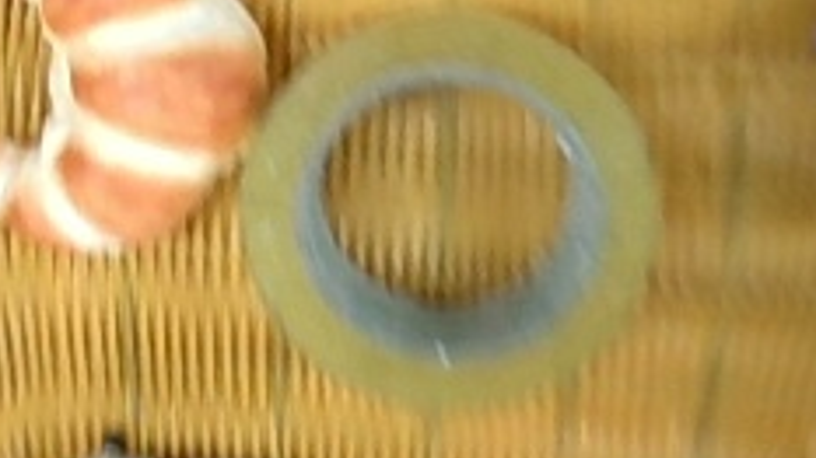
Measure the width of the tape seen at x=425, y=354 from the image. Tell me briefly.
About 11.1cm, judging by the image.

